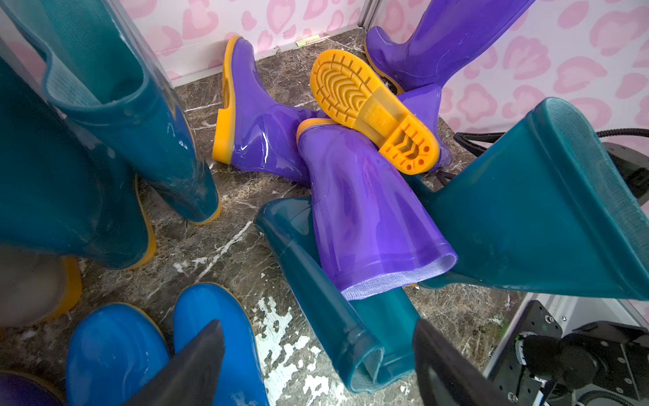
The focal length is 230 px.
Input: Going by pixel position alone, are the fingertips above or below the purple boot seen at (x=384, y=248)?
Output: In the image, the fingertips are below the purple boot seen at (x=384, y=248).
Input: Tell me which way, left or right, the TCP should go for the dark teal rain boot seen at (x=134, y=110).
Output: Left.
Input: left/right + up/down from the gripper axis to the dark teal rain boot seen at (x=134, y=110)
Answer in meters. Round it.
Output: You'd move 0.10 m left and 0.07 m up.
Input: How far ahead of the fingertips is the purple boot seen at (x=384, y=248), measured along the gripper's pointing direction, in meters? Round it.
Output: Looks like 0.14 m.
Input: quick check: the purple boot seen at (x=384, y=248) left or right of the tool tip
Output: From what I can see, right.
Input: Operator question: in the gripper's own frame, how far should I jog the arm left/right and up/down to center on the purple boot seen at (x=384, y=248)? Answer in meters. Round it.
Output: The gripper should go 0.08 m right and 0.07 m down.
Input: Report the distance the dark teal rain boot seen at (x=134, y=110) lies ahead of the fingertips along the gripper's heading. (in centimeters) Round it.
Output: Approximately 6 cm.
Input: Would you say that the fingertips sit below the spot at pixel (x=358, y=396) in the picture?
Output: No.
